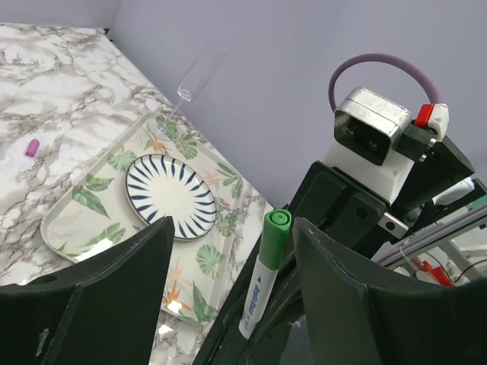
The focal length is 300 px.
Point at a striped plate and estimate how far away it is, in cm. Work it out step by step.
Location: (163, 185)
Edge pixels: (127, 172), (215, 219)
Size in pixels = √((215 - 127)² + (219 - 172)²) = 100 px
Physical size ≈ 20.1 cm
Distance from the camera = focal length · physical size / size in pixels = 300 · 20.1 / 100 = 60.3 cm
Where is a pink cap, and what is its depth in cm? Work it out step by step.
Location: (33, 147)
Edge pixels: (29, 156), (36, 139)
Size in pixels = √((36 - 29)² + (156 - 139)²) = 18 px
Physical size ≈ 3.1 cm
Distance from the camera = focal length · physical size / size in pixels = 300 · 3.1 / 18 = 51.7 cm
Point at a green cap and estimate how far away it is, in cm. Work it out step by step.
Location: (276, 227)
Edge pixels: (262, 237), (286, 241)
Size in pixels = √((286 - 262)² + (241 - 237)²) = 24 px
Physical size ≈ 1.1 cm
Distance from the camera = focal length · physical size / size in pixels = 300 · 1.1 / 24 = 13.8 cm
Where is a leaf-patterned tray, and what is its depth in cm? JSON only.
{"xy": [93, 217], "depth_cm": 47.5}
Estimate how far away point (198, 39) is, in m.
0.802
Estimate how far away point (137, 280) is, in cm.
10.0
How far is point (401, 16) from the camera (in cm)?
64.8
